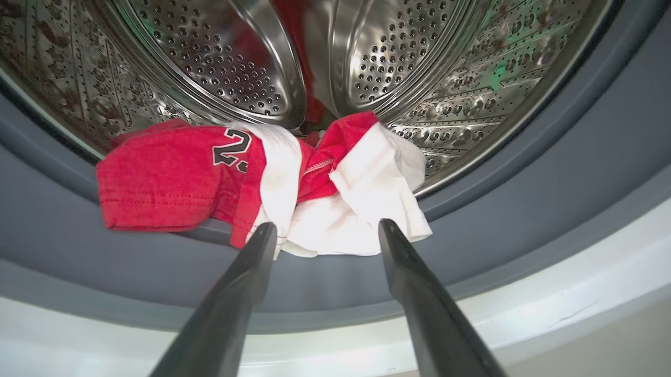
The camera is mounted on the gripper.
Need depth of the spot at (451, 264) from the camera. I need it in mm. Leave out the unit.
157
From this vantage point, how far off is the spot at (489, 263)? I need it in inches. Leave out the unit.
5.5
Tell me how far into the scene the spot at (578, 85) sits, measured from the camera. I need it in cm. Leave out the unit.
12.5
